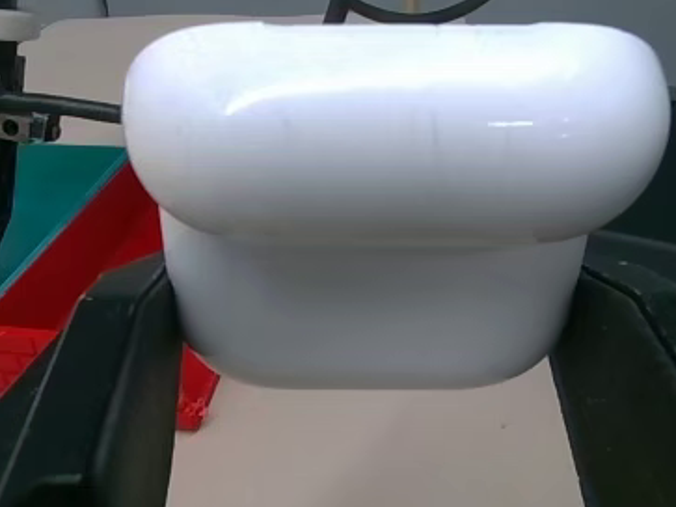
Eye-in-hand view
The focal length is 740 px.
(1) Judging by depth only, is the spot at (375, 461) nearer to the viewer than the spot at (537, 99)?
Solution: No
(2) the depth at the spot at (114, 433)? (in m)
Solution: 0.064 m
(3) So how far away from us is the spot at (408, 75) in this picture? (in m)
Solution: 0.067 m
